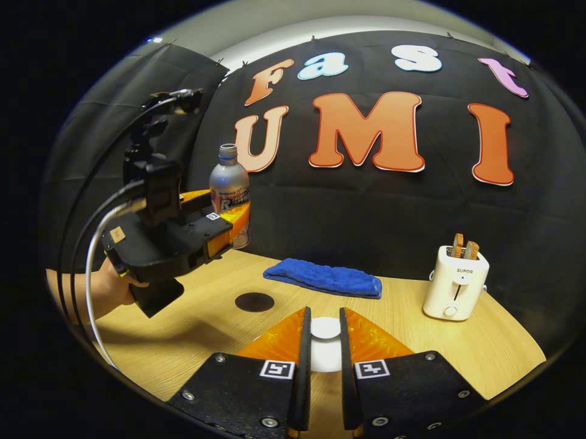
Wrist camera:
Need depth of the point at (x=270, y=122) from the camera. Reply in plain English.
About 29.1in from the camera.
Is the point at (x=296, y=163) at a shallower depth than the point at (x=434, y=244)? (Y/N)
N
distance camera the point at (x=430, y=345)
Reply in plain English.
Roughly 8.2in from the viewpoint.
